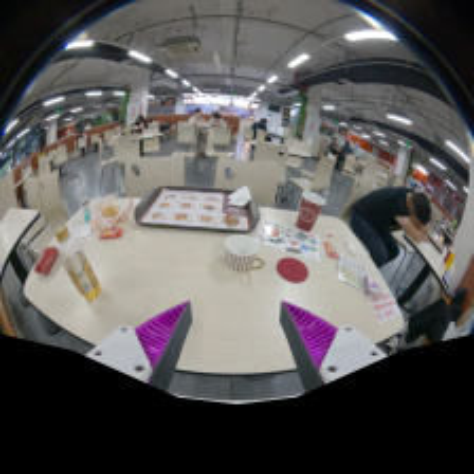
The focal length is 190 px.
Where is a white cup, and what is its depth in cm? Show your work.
Pixel: (242, 246)
Edges: (238, 236), (247, 269)
Apparent size = √((247 - 238)² + (269 - 236)²) = 34 px
Actual size ≈ 8.4 cm
Depth = focal length × actual size / apparent size = 190 × 8.4 / 34 = 46.9 cm
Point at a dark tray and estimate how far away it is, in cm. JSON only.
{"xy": [142, 208], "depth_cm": 60.2}
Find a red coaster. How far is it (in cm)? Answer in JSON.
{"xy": [293, 269], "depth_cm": 47.7}
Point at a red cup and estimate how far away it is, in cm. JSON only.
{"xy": [312, 204], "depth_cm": 56.0}
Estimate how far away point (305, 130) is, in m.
5.41
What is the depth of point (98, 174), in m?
2.99
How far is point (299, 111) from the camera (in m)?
5.15
